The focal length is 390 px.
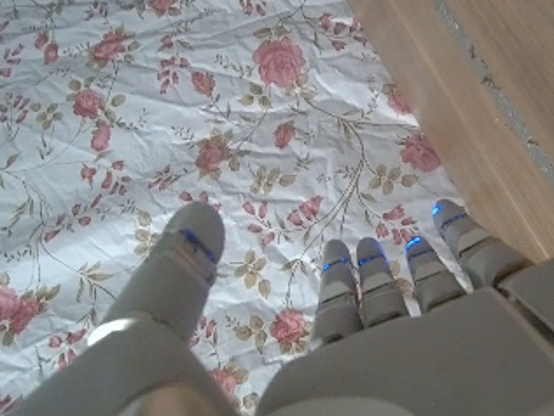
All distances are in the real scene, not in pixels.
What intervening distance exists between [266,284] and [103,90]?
1.366 ft

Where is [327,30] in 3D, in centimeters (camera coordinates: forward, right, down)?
(64.3, 8.7, -26.4)

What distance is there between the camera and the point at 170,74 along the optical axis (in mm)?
708

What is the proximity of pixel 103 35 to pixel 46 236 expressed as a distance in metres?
0.328

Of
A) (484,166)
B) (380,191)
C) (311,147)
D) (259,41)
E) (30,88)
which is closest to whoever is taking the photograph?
(484,166)

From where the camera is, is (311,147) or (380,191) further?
(311,147)

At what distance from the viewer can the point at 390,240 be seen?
0.519m

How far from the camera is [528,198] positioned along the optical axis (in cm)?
30.7

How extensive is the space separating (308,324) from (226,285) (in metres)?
0.132

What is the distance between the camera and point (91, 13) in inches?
31.62

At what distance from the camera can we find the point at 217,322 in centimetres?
57.2

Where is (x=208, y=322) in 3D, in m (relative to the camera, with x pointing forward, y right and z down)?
(0.578, -0.087, 0.146)

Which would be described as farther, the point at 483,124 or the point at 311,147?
the point at 311,147

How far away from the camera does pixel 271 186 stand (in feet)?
1.961

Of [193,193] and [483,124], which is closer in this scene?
[483,124]

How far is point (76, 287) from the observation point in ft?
2.217

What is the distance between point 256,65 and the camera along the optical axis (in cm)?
66.8

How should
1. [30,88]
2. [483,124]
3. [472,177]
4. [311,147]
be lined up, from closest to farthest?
[483,124], [472,177], [311,147], [30,88]

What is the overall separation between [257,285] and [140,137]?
0.310 m

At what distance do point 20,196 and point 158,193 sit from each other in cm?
24.6

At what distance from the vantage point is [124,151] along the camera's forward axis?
71.4cm

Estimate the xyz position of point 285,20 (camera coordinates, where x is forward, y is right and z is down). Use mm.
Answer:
(673, 21, -285)

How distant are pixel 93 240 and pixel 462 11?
0.598m
